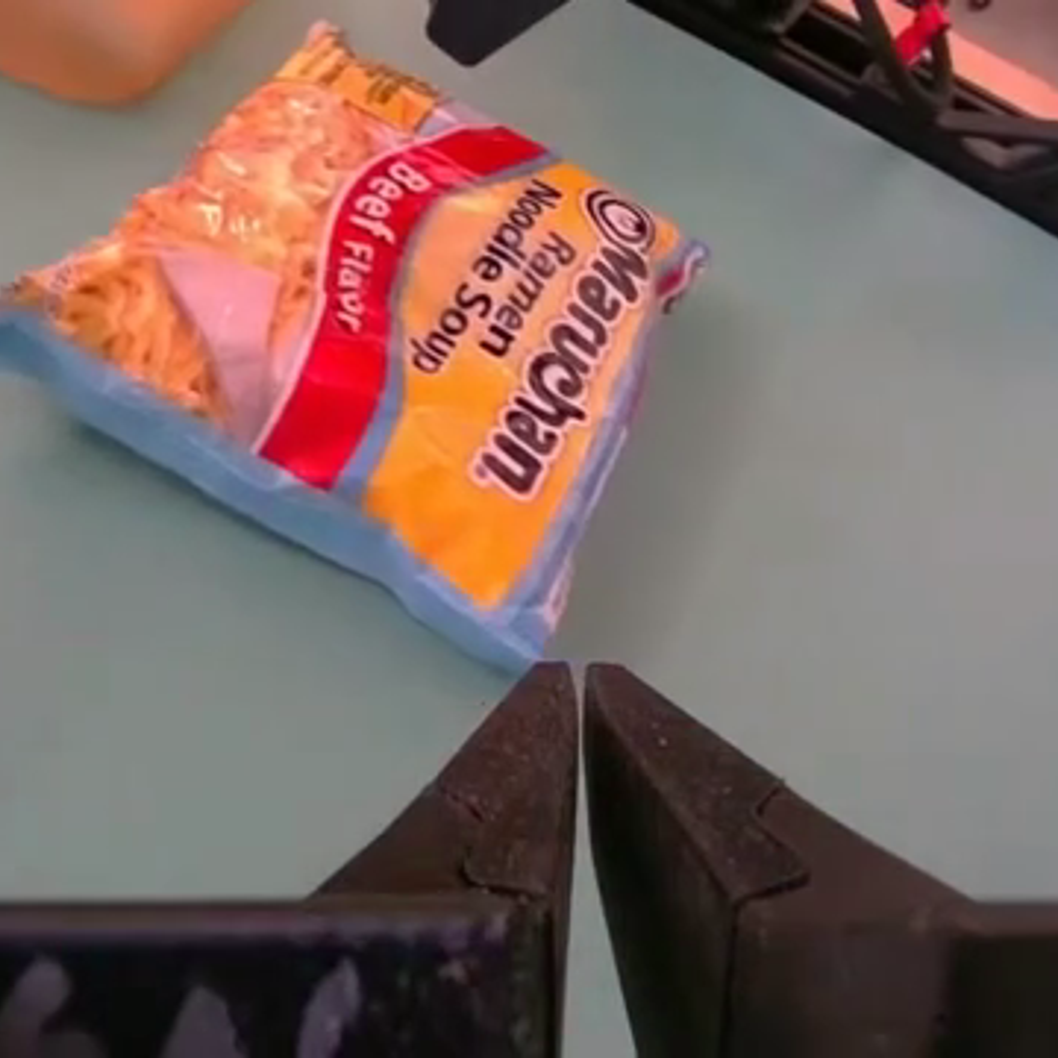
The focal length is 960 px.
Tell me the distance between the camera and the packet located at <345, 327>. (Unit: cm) 17.8
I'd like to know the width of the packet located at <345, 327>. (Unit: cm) 10.8
